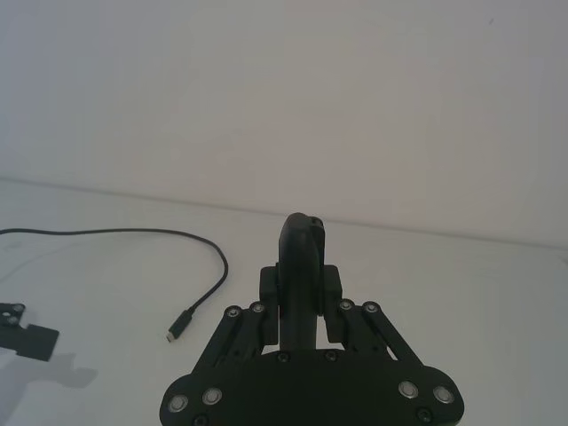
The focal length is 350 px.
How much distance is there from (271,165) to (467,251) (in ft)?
1.00

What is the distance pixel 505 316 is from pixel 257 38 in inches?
17.36

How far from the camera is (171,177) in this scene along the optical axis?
60.0 centimetres

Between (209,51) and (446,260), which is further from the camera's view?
(209,51)

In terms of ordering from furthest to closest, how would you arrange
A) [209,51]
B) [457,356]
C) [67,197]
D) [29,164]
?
[29,164]
[67,197]
[209,51]
[457,356]

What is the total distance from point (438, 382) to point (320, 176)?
450mm

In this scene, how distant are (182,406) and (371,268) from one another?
1.111 feet

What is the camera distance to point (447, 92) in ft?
1.47

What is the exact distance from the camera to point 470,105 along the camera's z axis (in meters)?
0.45

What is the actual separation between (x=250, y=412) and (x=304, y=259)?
7.0 cm

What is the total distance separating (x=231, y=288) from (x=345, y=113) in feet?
0.93

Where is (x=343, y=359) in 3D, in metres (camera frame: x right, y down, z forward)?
(0.018, 0.047, 0.112)

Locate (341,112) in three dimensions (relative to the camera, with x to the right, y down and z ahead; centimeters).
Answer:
(7.8, -14.1, 48.7)

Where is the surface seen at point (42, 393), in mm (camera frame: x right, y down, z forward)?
(-190, 141, 269)

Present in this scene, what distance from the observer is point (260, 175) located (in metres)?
0.56

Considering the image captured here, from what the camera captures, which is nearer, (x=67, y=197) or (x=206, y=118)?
(x=206, y=118)

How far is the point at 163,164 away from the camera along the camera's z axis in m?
0.59

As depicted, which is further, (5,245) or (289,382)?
(5,245)

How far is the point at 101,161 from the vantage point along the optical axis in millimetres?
617

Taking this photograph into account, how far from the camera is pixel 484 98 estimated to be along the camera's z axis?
44.2 cm

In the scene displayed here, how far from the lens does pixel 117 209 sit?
55.7cm

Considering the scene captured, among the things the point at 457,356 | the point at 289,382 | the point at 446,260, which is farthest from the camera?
the point at 446,260

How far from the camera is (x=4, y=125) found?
2.048 feet
